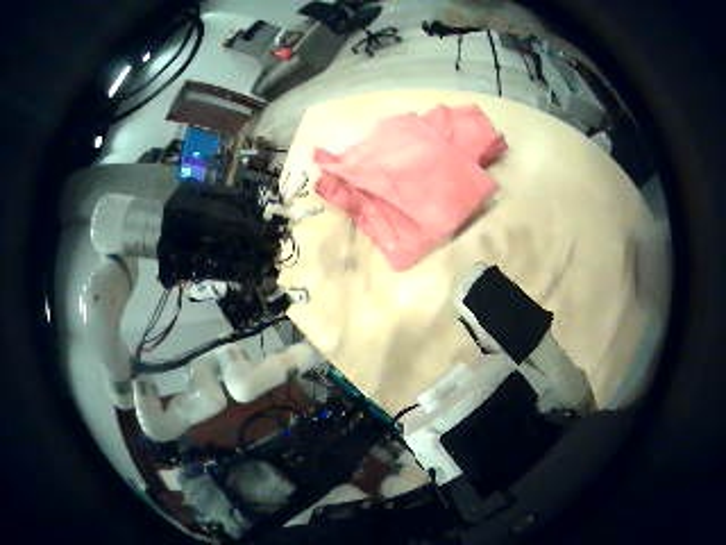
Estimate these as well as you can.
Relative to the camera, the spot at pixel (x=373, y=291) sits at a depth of 373 mm.
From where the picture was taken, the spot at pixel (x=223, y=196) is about 172 mm away.
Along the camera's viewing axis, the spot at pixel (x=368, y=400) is 446 mm out.
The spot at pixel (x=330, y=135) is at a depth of 433 mm.
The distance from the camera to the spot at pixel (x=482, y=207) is 238 mm.
